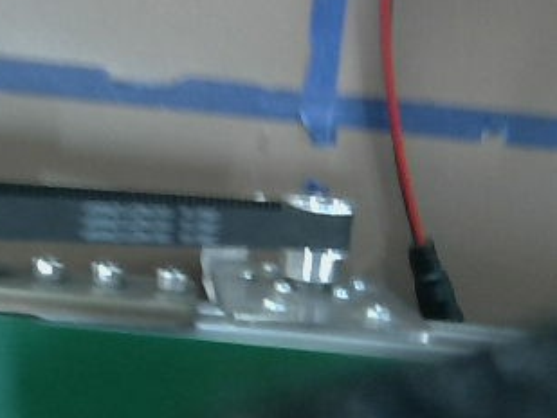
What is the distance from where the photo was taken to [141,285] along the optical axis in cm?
19.0

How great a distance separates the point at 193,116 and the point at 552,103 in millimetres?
106

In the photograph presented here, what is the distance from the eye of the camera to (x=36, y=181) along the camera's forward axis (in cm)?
24.3

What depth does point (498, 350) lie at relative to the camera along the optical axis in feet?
0.659

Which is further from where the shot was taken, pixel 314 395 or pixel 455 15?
pixel 455 15

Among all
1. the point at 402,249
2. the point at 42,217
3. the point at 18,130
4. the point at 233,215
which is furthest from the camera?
the point at 402,249

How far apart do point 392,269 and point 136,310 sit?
104 mm

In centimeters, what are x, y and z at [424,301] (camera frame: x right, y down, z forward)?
(4.4, 2.9, 26.1)

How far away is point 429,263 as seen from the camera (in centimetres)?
26.0

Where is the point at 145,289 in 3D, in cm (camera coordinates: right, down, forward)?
(-3.0, 1.8, 18.9)

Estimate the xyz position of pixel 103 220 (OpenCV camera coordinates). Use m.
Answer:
(-0.040, 0.003, 0.191)

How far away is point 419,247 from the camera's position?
260mm

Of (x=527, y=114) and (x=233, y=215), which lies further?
(x=527, y=114)

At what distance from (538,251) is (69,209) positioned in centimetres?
15.1

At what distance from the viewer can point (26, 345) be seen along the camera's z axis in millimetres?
178

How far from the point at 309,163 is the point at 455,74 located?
49mm

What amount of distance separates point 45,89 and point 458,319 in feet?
0.466

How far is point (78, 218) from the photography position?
7.41 inches

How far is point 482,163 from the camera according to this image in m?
0.261

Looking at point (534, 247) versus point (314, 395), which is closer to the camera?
point (314, 395)

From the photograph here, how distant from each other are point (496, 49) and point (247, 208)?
96 mm

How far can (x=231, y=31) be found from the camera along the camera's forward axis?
244 millimetres

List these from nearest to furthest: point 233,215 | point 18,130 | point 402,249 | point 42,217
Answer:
point 42,217 < point 233,215 < point 18,130 < point 402,249
